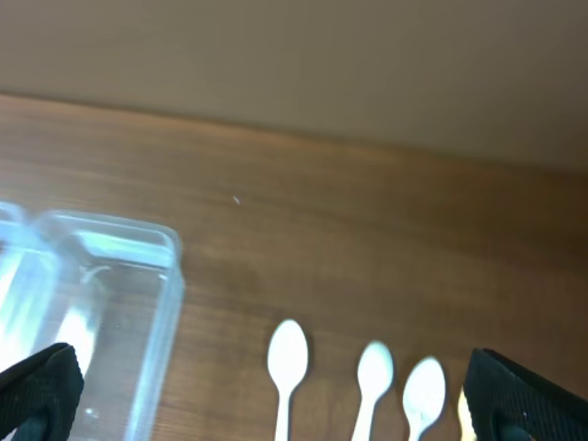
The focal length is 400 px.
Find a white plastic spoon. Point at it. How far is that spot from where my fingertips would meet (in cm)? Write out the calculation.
Where the fingertips would meet: pixel (271, 365), depth ≈ 9.5 cm
White plastic spoon: pixel (424, 391), depth ≈ 37.4 cm
Ahead = object depth - fingertip depth = 37.4 - 9.5 = 27.9 cm
Right of the fingertips ≈ 14.5 cm
Down from the fingertips ≈ 12.8 cm
Total distance = √(ahead² + right² + down²) = √(27.9² + 14.5² + 12.8²) = 33.9 cm
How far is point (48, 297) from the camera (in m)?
0.407
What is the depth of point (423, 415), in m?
0.366
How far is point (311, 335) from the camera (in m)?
0.401
